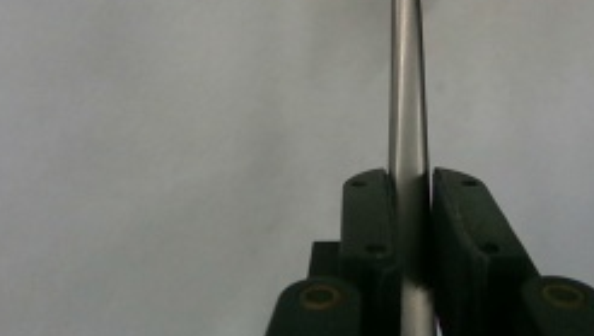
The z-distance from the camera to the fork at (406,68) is 9.1 cm.
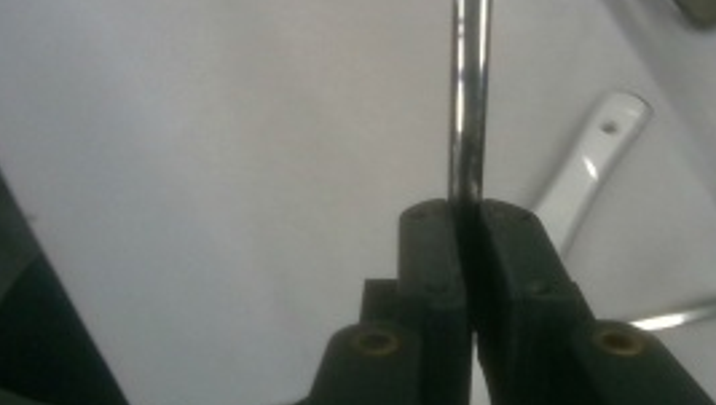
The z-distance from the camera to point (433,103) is 21.5 cm.
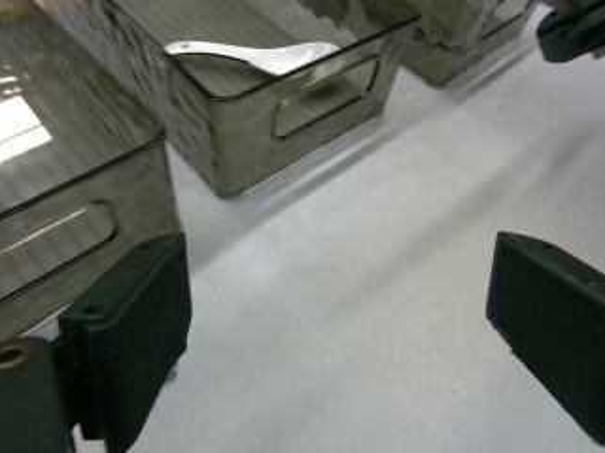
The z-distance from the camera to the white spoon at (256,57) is 30.6 cm.
